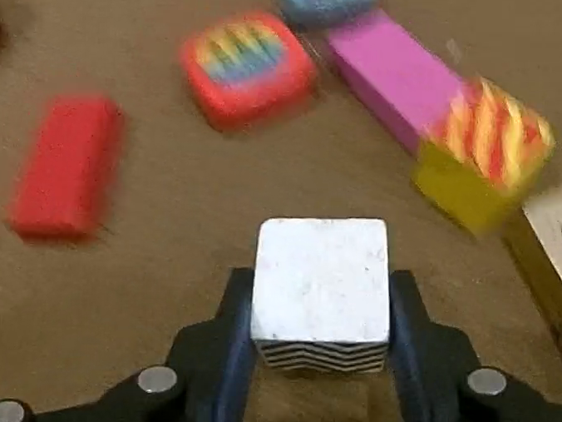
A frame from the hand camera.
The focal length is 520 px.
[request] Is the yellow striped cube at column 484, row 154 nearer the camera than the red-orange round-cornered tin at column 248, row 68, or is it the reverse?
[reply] yellow striped cube
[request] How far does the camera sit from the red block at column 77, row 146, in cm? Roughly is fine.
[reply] 18
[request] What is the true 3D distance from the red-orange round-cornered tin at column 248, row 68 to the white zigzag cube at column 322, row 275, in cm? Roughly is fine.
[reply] 11
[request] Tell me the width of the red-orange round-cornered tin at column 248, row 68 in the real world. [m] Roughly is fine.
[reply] 0.05
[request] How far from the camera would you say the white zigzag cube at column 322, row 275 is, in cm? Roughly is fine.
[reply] 12
